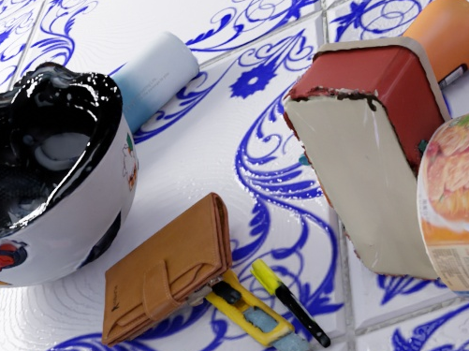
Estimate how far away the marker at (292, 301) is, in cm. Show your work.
Opposite edges: (252, 262), (329, 345)
Physical span parallel to the image plane ~ 8.8 cm
Span in pixels = sqrt((329 - 252)**2 + (345 - 262)**2) = 113 px
Focal length ~ 860 px
Depth = focal length * physical span / span in pixels = 860 * 8.8 / 113 = 67.0 cm
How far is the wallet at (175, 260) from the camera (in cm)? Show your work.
Opposite edges: (102, 323), (228, 229)
Physical span parallel to the image plane ~ 13.5 cm
Span in pixels = sqrt((228 - 102)**2 + (323 - 229)**2) = 157 px
Depth = focal length * physical span / span in pixels = 860 * 13.5 / 157 = 73.9 cm
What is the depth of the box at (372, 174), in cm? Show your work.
Opposite edges: (321, 49), (437, 277)
Physical span parallel to the image plane ~ 17.5 cm
Span in pixels = sqrt((437 - 321)**2 + (277 - 49)**2) = 256 px
Depth = focal length * physical span / span in pixels = 860 * 17.5 / 256 = 58.8 cm
